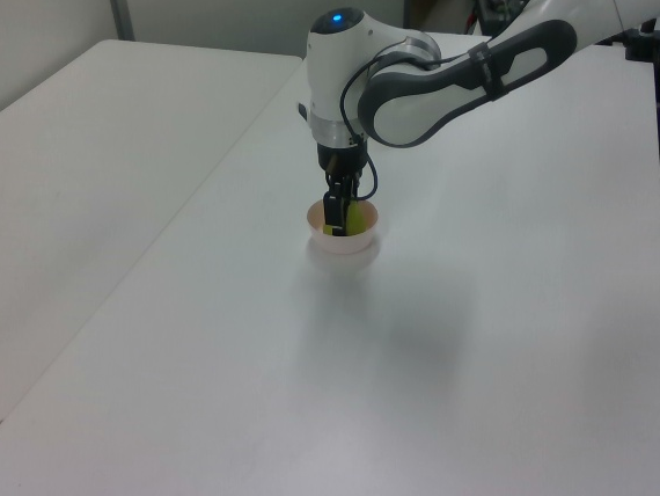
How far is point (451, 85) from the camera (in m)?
0.813
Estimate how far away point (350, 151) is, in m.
0.998
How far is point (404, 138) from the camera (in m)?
0.852
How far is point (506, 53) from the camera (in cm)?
78.9
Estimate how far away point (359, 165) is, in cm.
102.2
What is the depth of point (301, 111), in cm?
104.0
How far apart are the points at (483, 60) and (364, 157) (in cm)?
26.7
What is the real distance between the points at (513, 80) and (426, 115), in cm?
10.4
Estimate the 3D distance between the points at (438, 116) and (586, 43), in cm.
18.2
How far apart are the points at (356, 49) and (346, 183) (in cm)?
22.8
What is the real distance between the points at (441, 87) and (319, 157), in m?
0.260
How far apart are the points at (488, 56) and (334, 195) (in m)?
0.318
